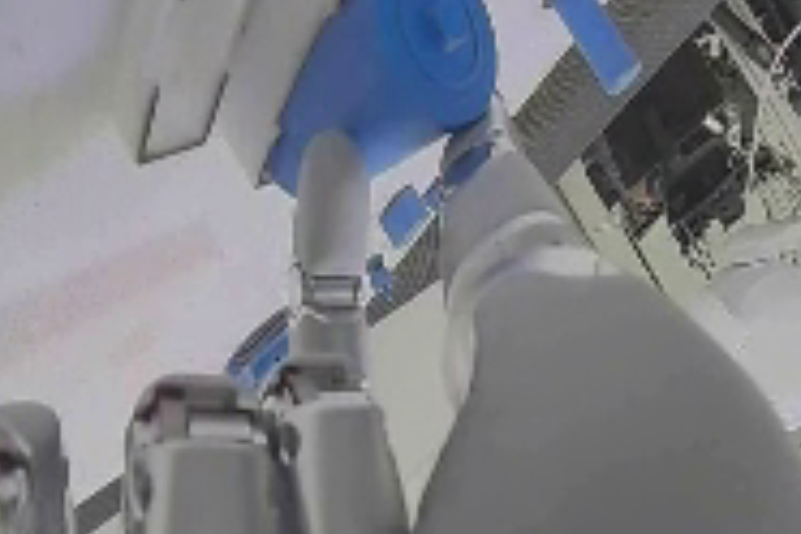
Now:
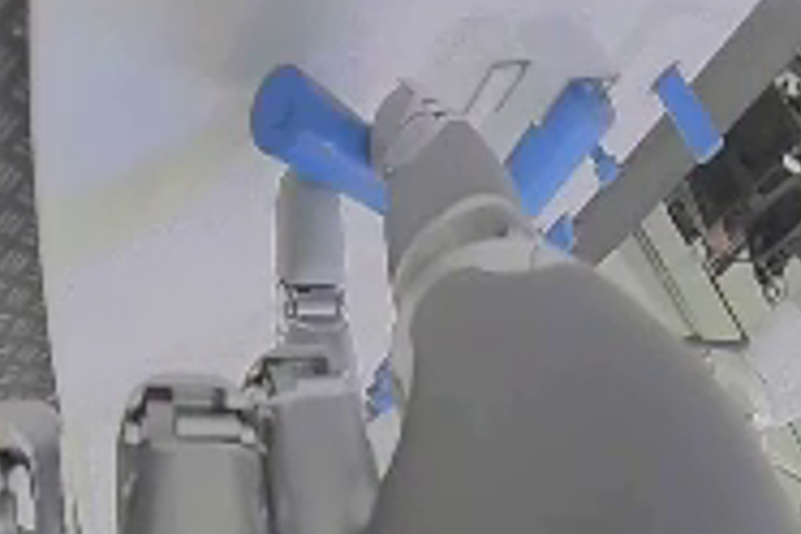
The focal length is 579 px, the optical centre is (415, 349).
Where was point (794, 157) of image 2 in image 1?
[716, 117]
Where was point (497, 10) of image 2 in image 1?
out of view
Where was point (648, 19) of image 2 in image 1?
out of view
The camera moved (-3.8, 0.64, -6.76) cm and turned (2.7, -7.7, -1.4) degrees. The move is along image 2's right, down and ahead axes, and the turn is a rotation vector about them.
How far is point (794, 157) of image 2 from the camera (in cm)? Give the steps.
Same point in image 1: (716, 117)
Lens distortion: too large to triangulate
Depth by eye: about 158.8 cm
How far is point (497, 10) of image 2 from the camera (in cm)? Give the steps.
Same point in image 1: out of view, so can't triangulate
Depth by eye: about 15.4 cm
